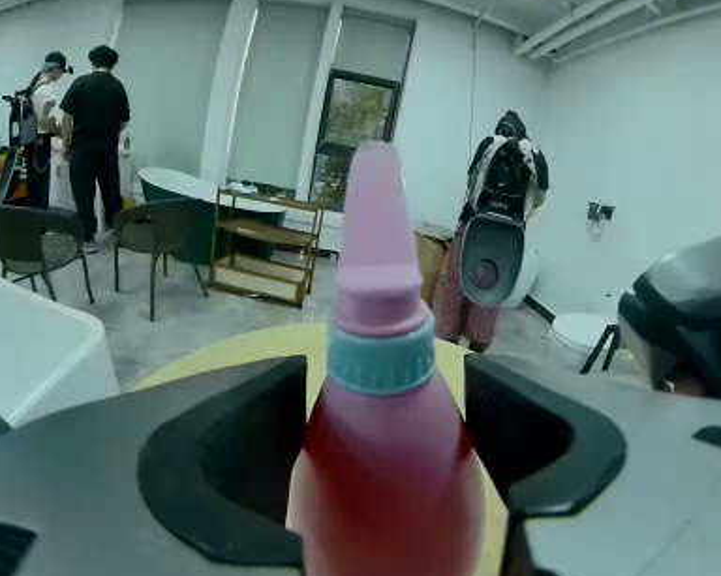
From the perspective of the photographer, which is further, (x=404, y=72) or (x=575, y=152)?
(x=404, y=72)

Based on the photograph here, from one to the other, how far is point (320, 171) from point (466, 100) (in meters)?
1.606

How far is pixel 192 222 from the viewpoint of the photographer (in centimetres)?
139.3

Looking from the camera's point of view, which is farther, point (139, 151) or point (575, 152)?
point (139, 151)

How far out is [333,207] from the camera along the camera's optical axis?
2.753 meters

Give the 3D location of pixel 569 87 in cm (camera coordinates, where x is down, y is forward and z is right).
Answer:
(-174.0, 175.4, 192.2)

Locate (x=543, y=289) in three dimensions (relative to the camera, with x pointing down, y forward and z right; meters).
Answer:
(0.074, 2.238, 1.598)

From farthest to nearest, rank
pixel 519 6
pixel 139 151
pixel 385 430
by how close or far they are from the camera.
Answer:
1. pixel 139 151
2. pixel 519 6
3. pixel 385 430

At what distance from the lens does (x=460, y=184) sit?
2.495 metres

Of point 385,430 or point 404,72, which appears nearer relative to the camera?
point 385,430

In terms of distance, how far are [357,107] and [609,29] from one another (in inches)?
93.45

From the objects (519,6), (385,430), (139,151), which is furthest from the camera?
(139,151)

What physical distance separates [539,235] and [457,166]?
3.376 ft

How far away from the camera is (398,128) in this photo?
2313 millimetres

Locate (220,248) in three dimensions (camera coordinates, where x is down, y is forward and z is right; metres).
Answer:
(-0.251, 1.910, -0.998)

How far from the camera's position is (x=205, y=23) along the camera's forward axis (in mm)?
1831

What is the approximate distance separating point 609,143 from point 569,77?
35.28 inches

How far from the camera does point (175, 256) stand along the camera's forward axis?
2002 mm

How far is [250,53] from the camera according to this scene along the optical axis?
204.4 cm

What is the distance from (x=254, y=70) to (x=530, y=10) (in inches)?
107.38

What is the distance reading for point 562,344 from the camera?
1.102 meters

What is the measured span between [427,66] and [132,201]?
3.170 m

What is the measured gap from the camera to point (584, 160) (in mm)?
1732
